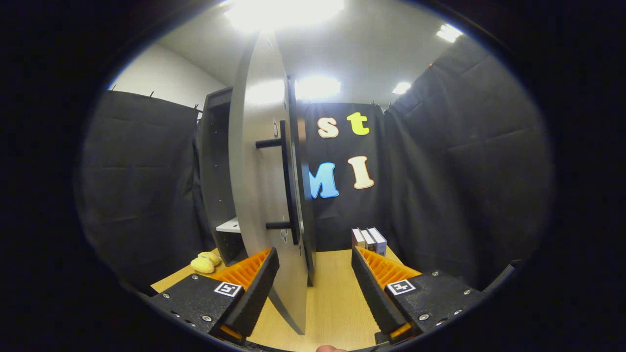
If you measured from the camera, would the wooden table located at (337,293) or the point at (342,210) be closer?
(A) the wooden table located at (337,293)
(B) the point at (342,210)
(A) the wooden table located at (337,293)
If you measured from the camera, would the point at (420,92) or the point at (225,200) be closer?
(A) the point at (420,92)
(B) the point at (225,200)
(B) the point at (225,200)
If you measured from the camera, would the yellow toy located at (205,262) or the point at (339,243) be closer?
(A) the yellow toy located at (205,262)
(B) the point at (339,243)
(A) the yellow toy located at (205,262)
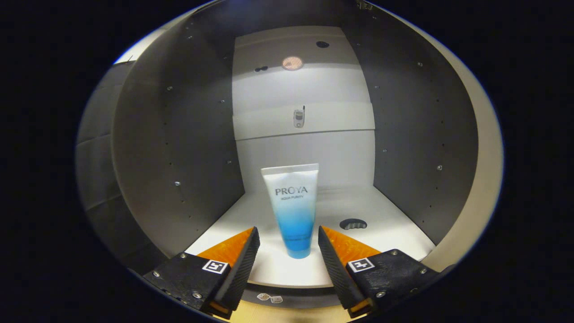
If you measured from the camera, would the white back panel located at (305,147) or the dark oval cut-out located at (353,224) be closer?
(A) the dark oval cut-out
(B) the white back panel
(A) the dark oval cut-out
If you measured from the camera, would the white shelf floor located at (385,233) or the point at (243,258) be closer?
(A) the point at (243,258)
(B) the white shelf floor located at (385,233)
(A) the point at (243,258)
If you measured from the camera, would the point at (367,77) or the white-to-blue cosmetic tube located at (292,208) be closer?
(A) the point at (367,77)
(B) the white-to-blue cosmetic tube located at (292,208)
(B) the white-to-blue cosmetic tube located at (292,208)
